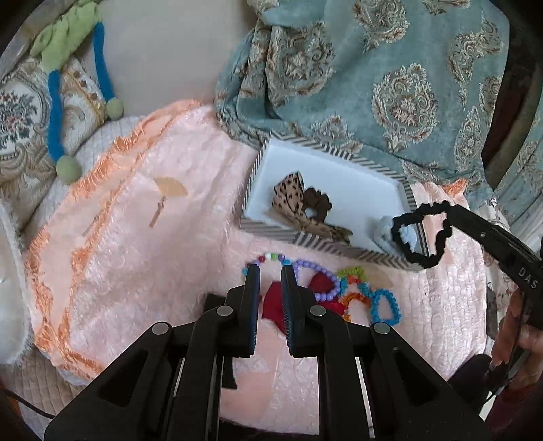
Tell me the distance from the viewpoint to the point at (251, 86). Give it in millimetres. 381 millimetres from the camera.
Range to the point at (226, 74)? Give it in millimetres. The camera is 370 millimetres from the point at (226, 74).
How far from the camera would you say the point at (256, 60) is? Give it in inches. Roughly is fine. Roughly 14 inches from the viewpoint.
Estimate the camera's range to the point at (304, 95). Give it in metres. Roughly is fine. It's roughly 0.42 metres from the lens.
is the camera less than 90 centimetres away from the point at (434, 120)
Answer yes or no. yes
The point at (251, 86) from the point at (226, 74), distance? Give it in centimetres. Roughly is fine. roughly 6 centimetres
